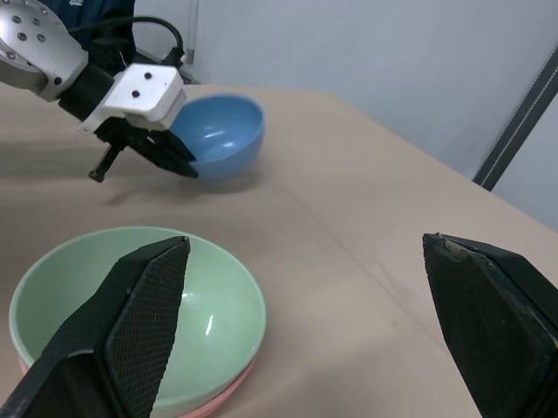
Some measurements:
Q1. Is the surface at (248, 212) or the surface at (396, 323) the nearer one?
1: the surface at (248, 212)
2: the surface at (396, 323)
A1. 2

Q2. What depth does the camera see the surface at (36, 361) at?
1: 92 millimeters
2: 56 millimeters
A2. 2

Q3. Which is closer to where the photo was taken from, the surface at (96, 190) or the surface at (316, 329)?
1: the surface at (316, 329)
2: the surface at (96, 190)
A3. 1

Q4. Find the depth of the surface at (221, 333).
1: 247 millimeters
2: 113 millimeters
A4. 1

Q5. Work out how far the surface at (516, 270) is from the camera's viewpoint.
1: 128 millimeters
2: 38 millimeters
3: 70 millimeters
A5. 3

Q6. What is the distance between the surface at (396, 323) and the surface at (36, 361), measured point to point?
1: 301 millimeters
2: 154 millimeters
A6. 1

